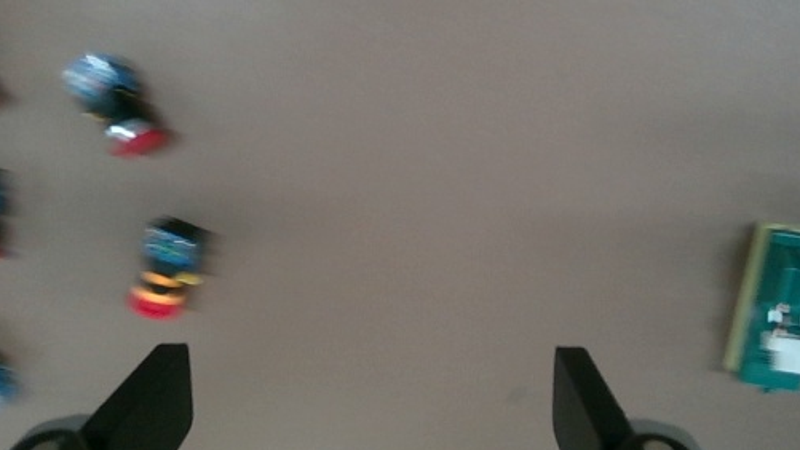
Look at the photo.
- remaining gripper advance to the green load switch at column 794, row 280? Give it in cm. A rough figure will do.
- roughly 26 centimeters
- Which way should I jog the tool to line it up with the green load switch at column 794, row 280, left or right?
- right
